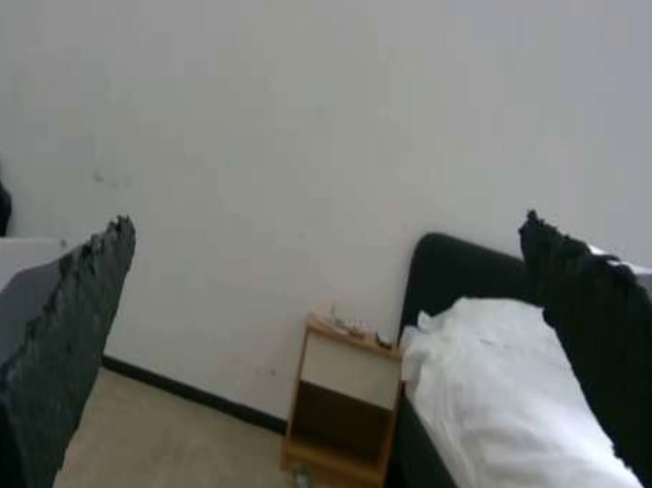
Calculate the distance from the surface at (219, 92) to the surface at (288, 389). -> around 3.5 feet
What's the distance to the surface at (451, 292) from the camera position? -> around 6.8 feet
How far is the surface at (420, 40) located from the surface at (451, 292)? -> around 2.8 feet
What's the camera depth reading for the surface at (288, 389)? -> around 6.9 feet
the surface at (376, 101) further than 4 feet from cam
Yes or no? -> yes
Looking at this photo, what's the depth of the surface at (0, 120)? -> around 6.8 feet
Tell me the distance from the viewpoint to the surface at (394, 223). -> around 6.9 feet
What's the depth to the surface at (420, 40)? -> around 6.8 feet
